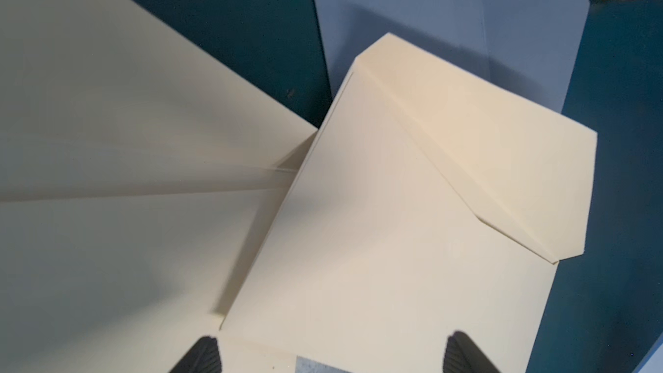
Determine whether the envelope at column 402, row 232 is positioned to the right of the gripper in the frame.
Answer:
yes
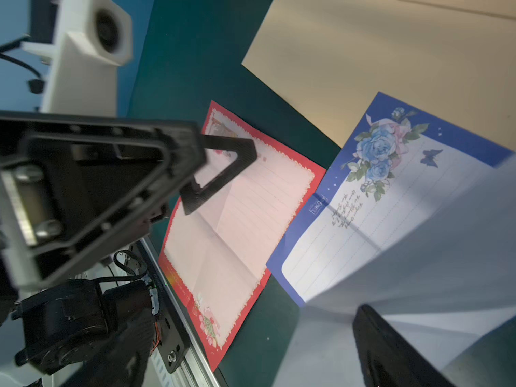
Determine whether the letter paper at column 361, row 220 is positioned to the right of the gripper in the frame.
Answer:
yes
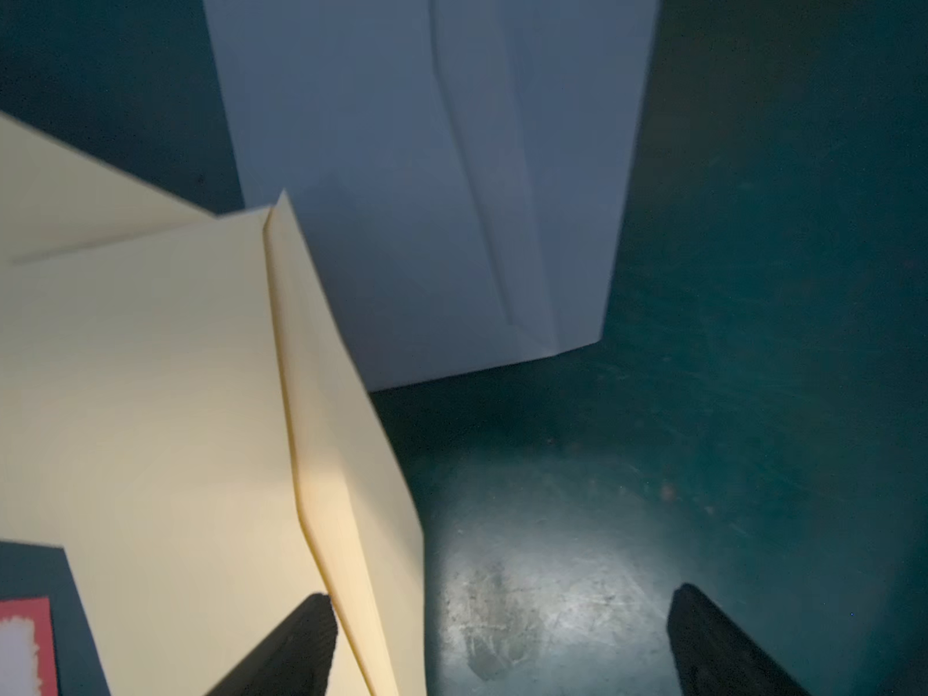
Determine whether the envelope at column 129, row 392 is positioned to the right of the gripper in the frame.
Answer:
no
